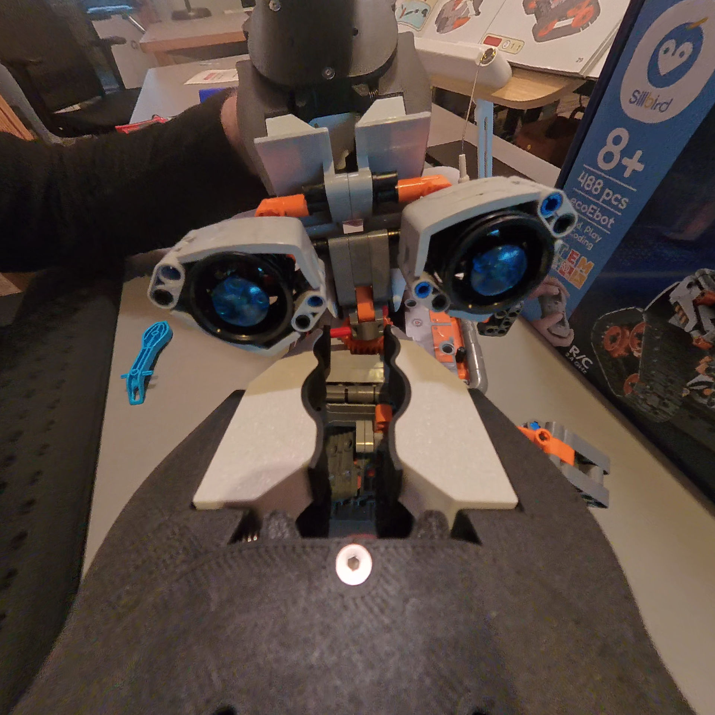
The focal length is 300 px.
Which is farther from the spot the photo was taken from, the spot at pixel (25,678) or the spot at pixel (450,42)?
The spot at pixel (450,42).

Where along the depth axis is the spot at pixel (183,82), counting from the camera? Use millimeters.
1127 millimetres.

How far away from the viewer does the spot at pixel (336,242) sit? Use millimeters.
109 millimetres.

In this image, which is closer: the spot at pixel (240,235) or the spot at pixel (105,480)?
The spot at pixel (240,235).

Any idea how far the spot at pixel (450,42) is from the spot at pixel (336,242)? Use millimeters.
319 millimetres.

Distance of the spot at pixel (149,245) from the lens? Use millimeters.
337 millimetres.

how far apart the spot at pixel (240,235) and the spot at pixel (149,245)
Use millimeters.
336 millimetres.

